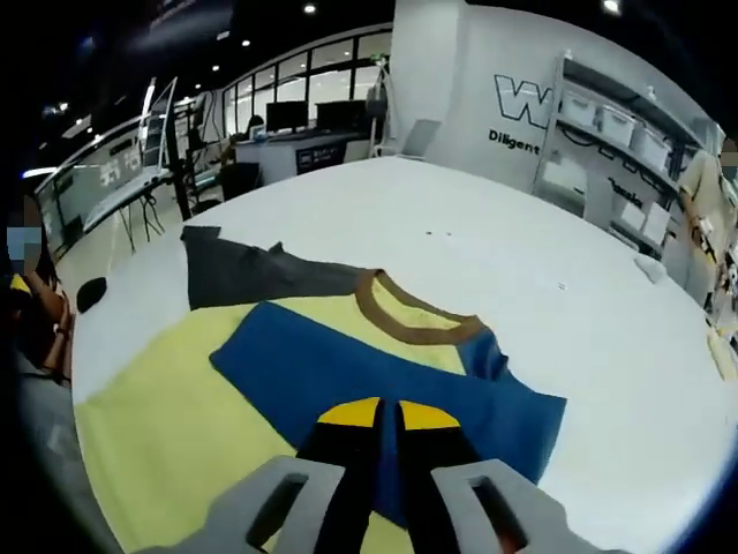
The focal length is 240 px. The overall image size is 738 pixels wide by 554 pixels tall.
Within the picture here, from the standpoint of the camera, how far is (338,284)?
0.265 metres

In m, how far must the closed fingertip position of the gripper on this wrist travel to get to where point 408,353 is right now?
0.074

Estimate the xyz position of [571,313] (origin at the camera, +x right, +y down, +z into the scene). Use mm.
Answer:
(255, 34, 255)

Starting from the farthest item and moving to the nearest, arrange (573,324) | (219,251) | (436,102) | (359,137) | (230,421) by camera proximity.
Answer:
(359,137), (436,102), (219,251), (573,324), (230,421)

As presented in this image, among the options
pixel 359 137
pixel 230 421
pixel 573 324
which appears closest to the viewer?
pixel 230 421

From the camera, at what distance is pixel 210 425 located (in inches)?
5.16

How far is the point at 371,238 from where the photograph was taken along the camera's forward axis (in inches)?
14.16

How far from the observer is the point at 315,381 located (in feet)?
0.567

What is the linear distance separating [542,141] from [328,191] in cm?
225.8

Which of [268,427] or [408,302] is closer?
[268,427]

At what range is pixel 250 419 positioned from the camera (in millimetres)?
143

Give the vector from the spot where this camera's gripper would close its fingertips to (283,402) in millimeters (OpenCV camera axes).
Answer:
(-85, 29, 29)

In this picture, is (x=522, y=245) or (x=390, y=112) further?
(x=390, y=112)

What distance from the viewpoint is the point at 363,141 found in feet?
7.067

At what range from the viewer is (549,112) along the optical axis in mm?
1388

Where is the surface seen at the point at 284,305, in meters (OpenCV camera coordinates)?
(-0.100, 0.017, 0.235)

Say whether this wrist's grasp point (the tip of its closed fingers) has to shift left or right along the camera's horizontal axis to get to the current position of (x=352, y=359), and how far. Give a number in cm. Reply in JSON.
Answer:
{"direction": "left", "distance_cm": 3.6}

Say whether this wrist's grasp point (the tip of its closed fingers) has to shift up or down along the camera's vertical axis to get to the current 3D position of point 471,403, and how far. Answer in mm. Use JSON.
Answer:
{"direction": "down", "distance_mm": 31}

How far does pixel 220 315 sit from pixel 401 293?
0.650 feet

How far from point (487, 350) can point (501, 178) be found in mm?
2435

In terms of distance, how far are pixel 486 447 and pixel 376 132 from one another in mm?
2624

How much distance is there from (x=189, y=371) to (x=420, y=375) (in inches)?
8.21

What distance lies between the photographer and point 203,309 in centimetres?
21.7

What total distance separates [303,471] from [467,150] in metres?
2.648

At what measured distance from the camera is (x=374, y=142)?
217.8 centimetres

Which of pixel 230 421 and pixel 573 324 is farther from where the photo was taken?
pixel 573 324

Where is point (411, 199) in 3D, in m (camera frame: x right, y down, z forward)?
(0.063, -0.196, 0.506)
